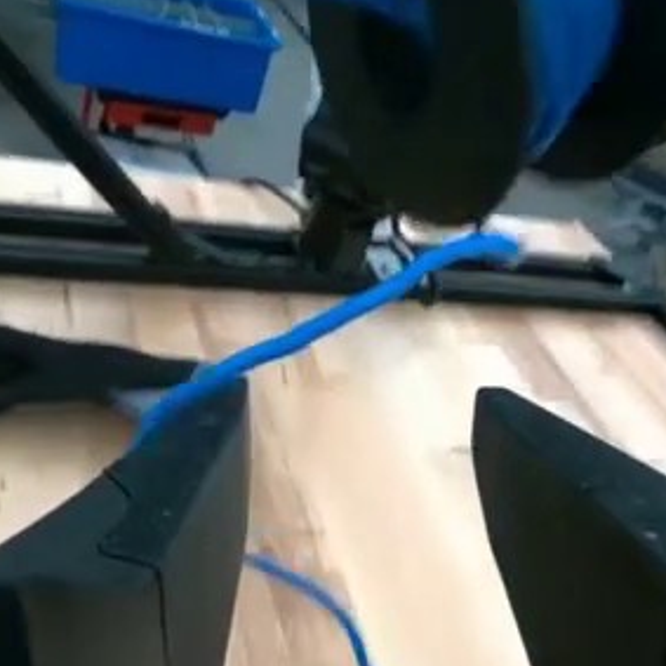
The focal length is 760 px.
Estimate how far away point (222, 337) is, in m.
0.560
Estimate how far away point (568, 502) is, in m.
0.076
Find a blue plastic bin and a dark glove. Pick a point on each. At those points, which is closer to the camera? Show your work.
Blue plastic bin: pixel (168, 41), depth ≈ 185.9 cm
Dark glove: pixel (22, 365), depth ≈ 44.5 cm
Depths: 44.5 < 185.9
Closer to the camera: dark glove
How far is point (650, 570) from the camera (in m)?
0.062
